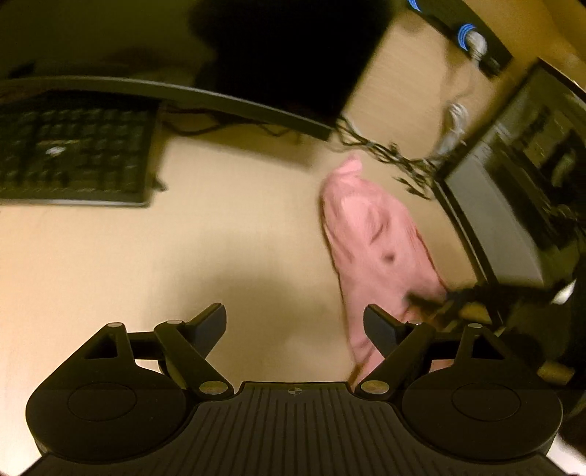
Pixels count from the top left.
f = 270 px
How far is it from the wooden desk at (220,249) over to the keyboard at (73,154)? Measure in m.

About 0.188 metres apart.

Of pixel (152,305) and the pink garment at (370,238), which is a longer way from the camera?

The pink garment at (370,238), I'd say.

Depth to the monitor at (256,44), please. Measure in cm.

About 19.8 centimetres.

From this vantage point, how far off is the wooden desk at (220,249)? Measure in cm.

About 26.0 centimetres.

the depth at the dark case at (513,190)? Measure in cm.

Estimated at 40.4 centimetres.

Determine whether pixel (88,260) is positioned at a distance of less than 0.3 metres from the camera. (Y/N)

Y.

